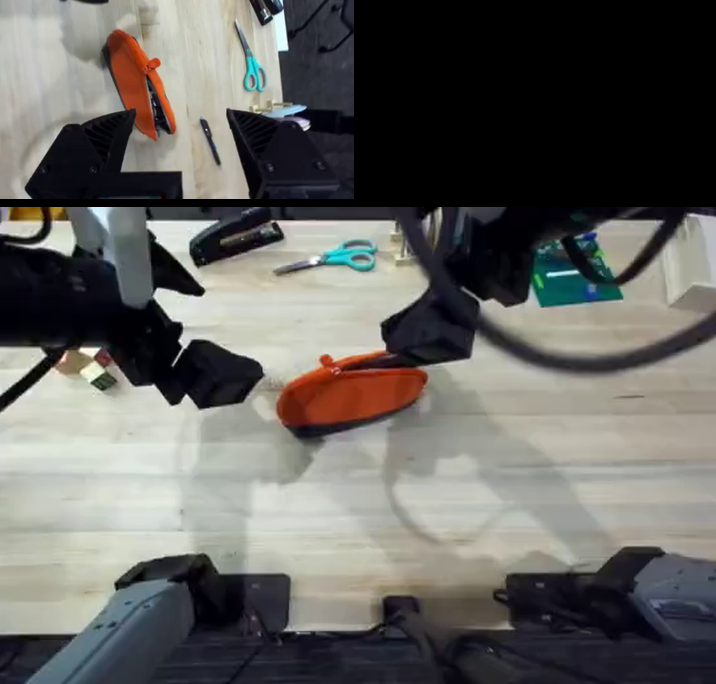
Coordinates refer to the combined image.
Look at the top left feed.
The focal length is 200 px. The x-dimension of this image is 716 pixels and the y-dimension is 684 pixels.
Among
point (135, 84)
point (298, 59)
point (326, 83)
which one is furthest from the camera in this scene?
point (326, 83)

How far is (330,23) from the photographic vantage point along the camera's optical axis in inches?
82.10

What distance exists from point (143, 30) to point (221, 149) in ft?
1.159

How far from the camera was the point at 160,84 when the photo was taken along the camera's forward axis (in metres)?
0.374

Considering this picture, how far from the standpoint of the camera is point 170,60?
19.00 inches

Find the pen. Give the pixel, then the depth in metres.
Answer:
(210, 140), 0.513 metres

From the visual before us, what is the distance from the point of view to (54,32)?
0.395 meters

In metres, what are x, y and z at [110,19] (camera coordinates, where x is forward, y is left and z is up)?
(0.435, 0.149, 0.166)

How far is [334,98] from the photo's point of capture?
211.9 centimetres

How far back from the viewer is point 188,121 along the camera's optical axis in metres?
0.497

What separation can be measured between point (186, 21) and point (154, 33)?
0.090 meters

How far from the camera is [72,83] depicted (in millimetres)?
404

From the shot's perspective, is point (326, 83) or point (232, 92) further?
point (326, 83)

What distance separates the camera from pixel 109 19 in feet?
1.424

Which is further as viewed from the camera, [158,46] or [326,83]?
[326,83]

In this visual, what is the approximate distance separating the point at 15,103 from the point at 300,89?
6.989 ft

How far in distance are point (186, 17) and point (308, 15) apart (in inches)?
75.46

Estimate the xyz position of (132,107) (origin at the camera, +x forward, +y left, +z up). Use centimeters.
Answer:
(39.7, 9.3, -2.0)
